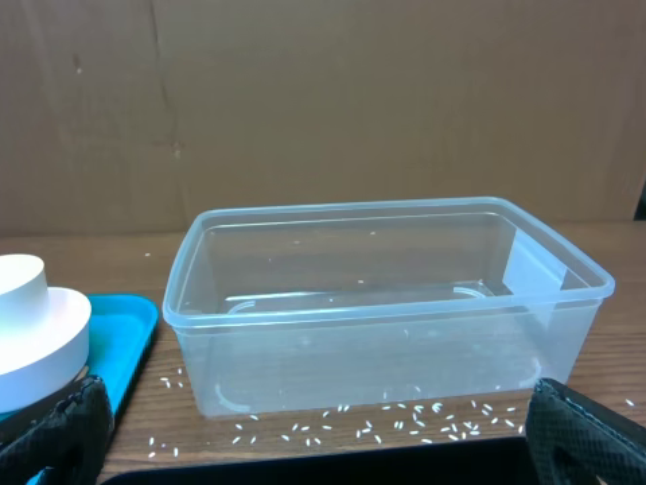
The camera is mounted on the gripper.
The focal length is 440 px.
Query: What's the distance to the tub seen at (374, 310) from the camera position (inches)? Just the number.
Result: 11.2
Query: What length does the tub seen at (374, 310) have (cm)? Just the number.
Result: 30.4
